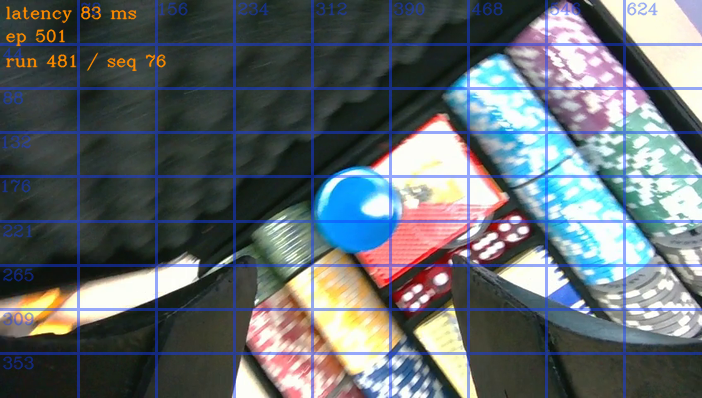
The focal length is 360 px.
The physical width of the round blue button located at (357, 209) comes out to 5.0 centimeters.
